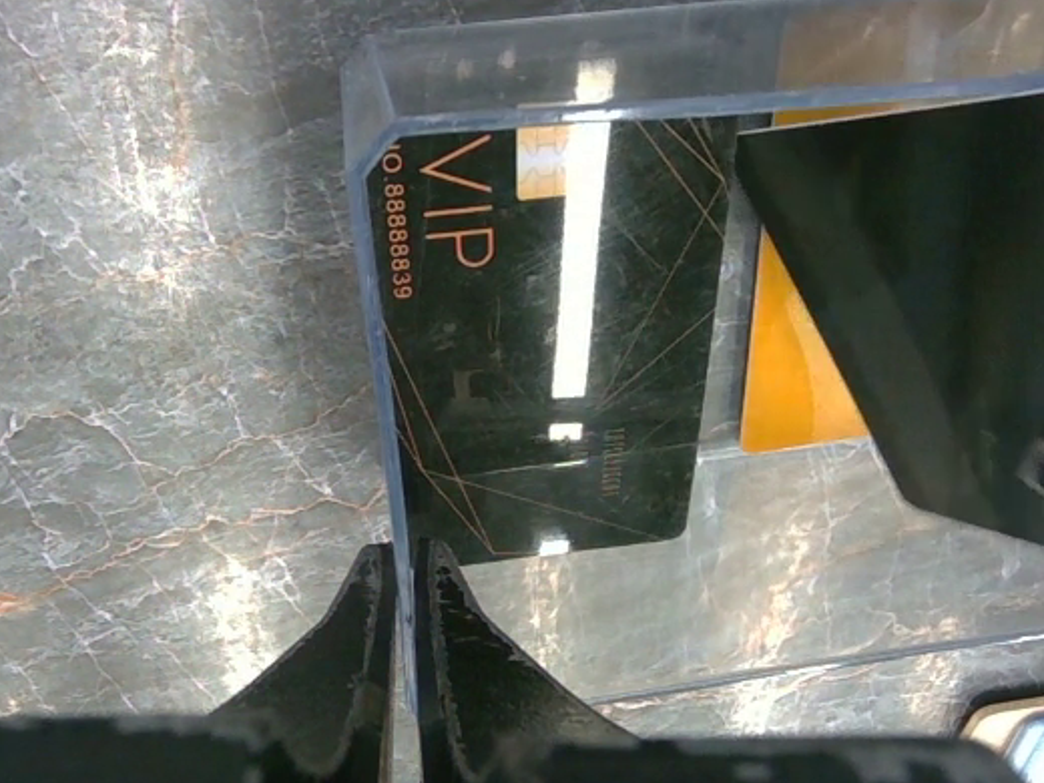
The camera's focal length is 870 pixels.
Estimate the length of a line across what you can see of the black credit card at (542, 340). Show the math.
True size ≈ 5.2 cm
Opposite edges: (390, 354), (710, 326)
Apparent size = √((710 − 390)² + (354 − 326)²) = 321 px
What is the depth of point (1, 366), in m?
0.17
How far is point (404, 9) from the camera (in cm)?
13.8
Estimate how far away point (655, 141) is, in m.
0.12
